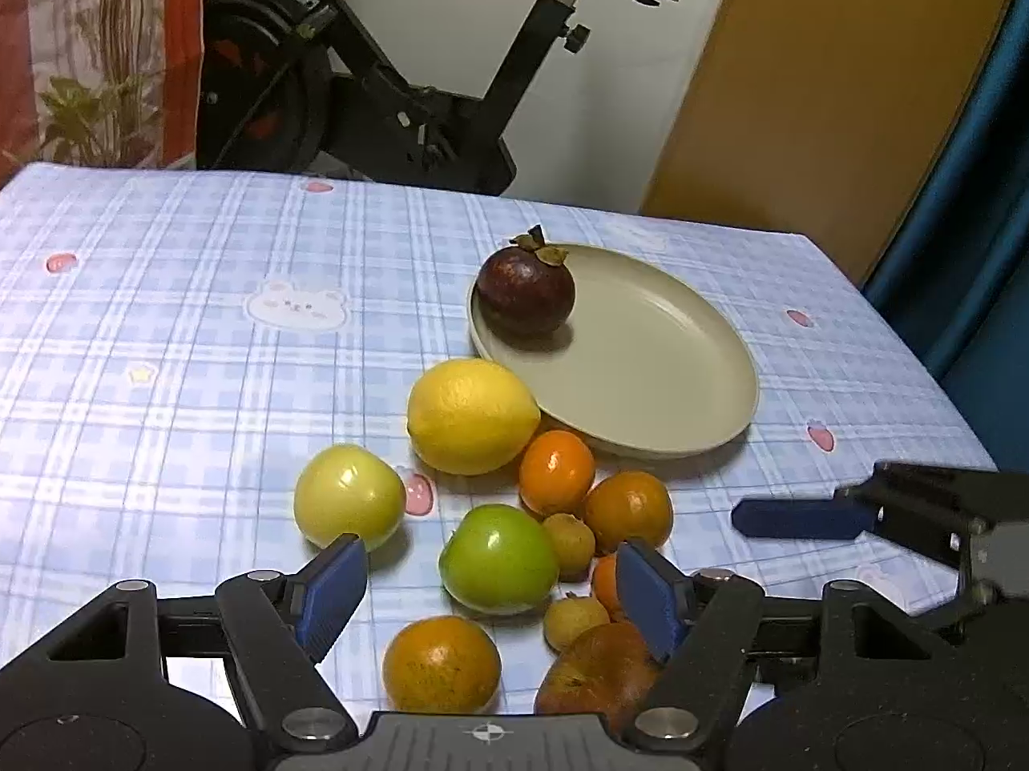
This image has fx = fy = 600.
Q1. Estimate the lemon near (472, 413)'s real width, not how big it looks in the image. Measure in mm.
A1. 62 millimetres

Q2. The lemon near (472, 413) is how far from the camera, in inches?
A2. 10.1 inches

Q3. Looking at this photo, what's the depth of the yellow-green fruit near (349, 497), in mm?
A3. 221 millimetres

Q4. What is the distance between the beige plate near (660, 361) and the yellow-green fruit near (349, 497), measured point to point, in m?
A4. 0.236 metres

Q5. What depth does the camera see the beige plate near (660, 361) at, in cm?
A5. 37.6 centimetres

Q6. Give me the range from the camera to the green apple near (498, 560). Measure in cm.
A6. 21.8 centimetres

